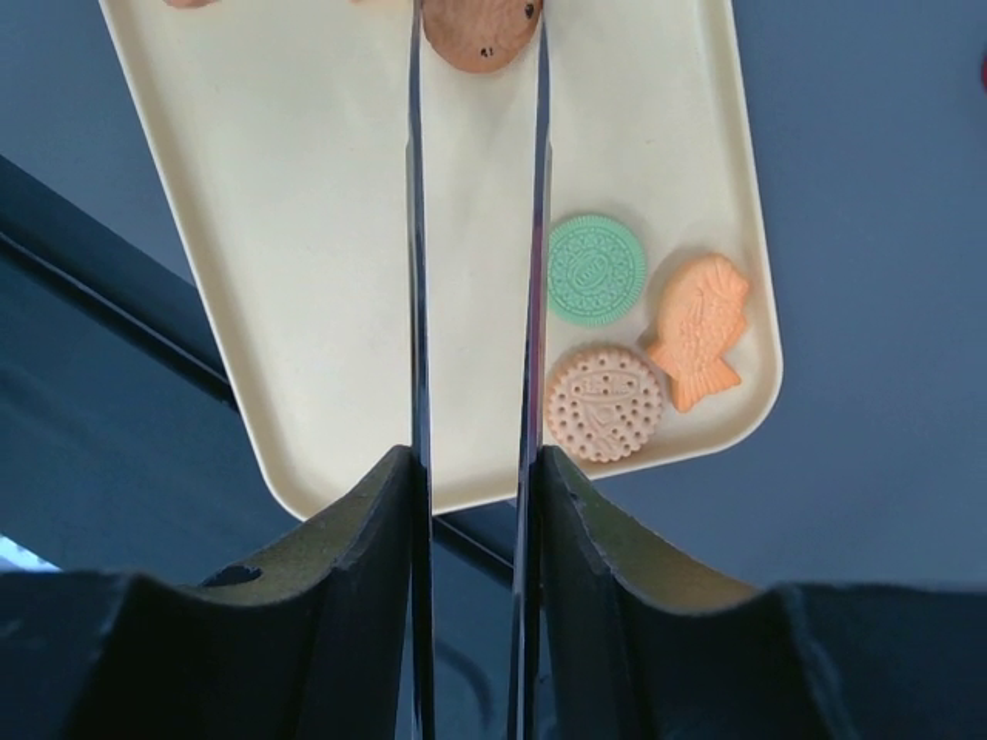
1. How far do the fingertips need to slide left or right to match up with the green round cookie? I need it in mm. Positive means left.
-45
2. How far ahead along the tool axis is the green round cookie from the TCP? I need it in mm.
106
